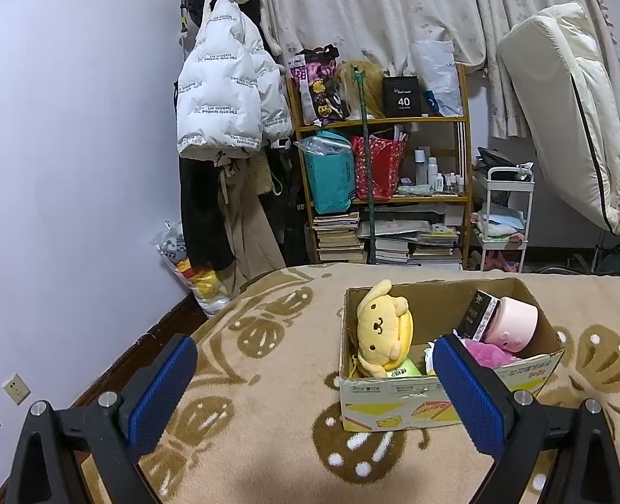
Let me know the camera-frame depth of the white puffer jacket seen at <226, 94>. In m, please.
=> 0.778 metres
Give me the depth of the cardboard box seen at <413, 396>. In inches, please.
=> 9.2 inches
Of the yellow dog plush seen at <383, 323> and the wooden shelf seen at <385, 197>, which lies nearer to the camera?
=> the yellow dog plush
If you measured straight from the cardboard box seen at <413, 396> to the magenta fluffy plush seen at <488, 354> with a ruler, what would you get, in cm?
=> 10.7 centimetres
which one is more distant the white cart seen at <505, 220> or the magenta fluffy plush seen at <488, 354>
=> the white cart
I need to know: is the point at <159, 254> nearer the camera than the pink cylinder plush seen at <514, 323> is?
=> no
